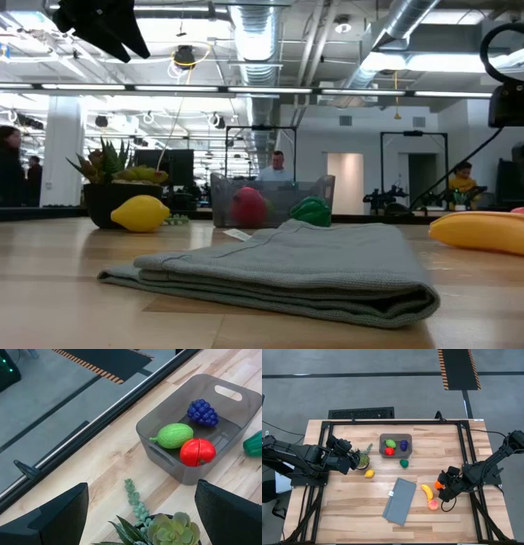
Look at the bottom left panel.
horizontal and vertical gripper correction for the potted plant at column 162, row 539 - right by 4.0 centimetres and down by 12.7 centimetres
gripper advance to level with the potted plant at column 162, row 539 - 9.9 centimetres
